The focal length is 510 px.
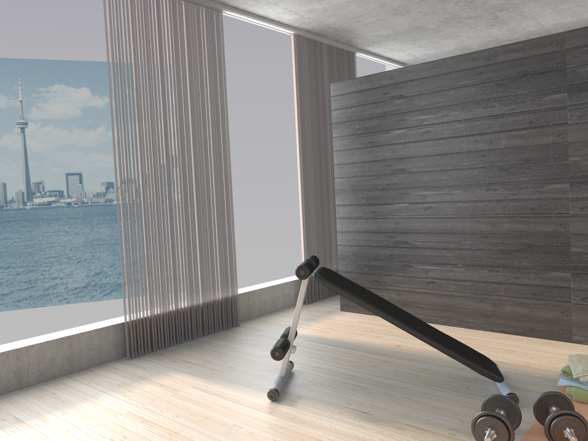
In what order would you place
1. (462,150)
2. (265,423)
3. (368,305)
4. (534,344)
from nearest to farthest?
(265,423)
(368,305)
(534,344)
(462,150)

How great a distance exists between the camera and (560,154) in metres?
3.52

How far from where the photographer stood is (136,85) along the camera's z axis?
3722 millimetres

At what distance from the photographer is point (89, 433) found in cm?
252

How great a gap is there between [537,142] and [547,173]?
231 millimetres

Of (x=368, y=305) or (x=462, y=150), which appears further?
(x=462, y=150)

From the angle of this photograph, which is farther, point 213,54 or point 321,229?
point 321,229

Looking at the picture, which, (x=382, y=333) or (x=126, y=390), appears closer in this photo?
(x=126, y=390)

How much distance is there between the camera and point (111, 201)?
104 ft

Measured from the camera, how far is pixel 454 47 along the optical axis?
6027 millimetres

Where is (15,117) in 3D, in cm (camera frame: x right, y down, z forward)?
(-1627, -601, 2971)

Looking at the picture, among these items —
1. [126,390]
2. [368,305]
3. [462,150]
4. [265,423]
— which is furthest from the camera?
[462,150]

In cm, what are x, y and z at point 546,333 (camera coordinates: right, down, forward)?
(182, 81, 366)

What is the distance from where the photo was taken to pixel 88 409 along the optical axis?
283 centimetres

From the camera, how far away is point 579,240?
348cm

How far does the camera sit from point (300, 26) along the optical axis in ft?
16.3

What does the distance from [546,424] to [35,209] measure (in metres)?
32.6

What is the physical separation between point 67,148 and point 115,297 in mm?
9574

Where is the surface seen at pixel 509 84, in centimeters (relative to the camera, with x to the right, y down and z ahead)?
(157, -99, 371)

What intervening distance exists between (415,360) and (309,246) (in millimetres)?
2094

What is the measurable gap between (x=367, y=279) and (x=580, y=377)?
7.21ft

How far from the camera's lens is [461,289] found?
405 cm

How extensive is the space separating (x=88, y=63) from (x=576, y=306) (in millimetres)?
32593
